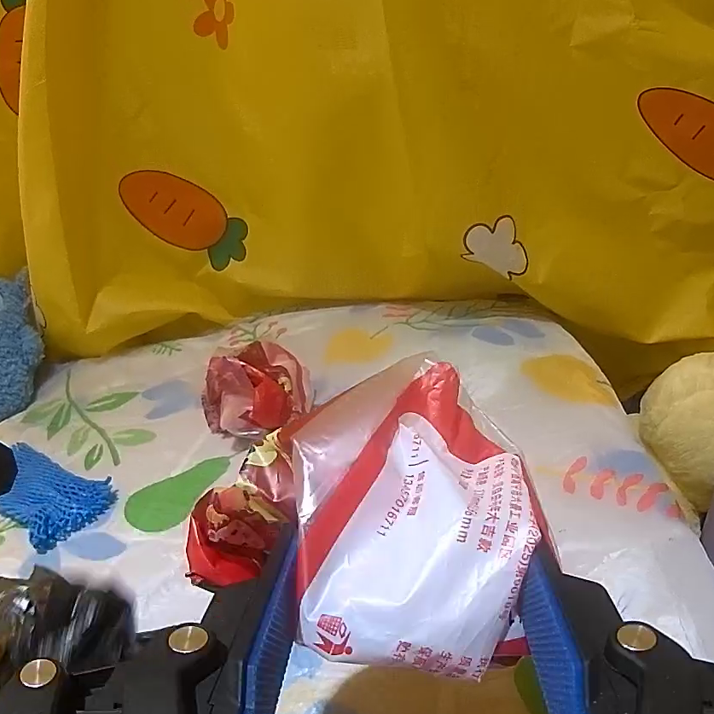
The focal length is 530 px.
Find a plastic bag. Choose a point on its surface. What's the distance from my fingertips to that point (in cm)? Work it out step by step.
Where the fingertips would meet: pixel (412, 556), depth ≈ 12.9 cm
Plastic bag: pixel (419, 513), depth ≈ 10.8 cm
Forward = object depth − fingertip depth = 10.8 − 12.9 = -2.1 cm
Right of the fingertips ≈ 0.1 cm
Down from the fingertips ≈ -1.5 cm
Total distance = √(forward² + right² + down²) = √((-2.1)² + 0.1² + (-1.5)²) = 2.6 cm
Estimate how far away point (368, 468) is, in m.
0.116
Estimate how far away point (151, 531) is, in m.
0.297
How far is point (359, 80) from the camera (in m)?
0.354
